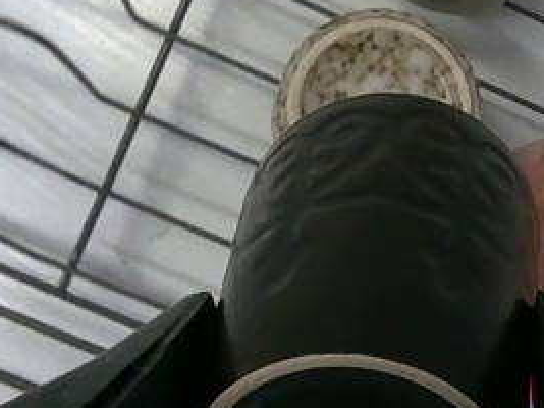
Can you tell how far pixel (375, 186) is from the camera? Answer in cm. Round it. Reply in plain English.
The range from the camera to pixel (375, 186) is 14 cm.
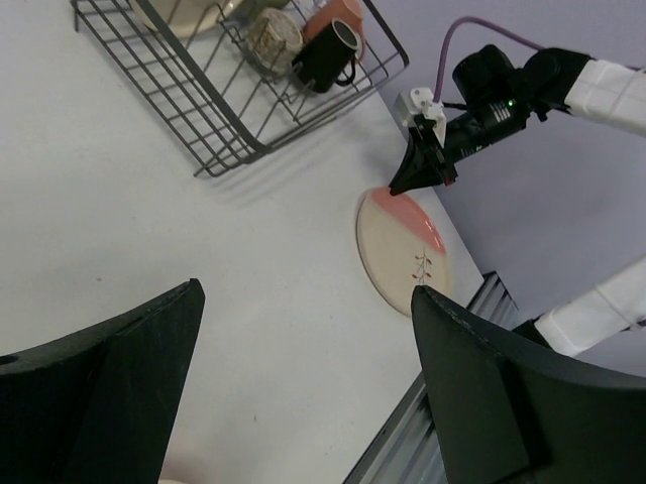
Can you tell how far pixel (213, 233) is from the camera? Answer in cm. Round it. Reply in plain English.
The range from the camera to pixel (213, 233) is 40 cm.
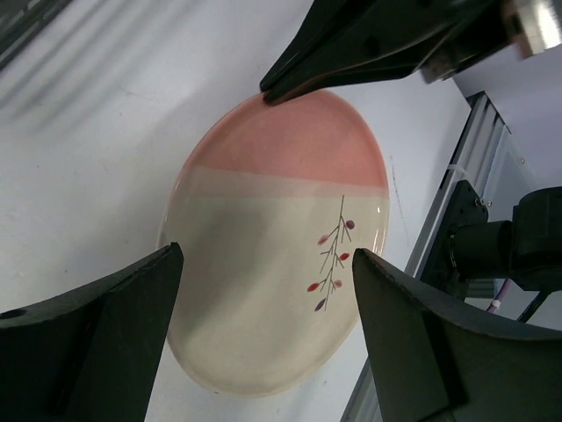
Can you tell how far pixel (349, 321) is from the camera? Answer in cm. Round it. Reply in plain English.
The range from the camera to pixel (349, 321) is 29 cm.
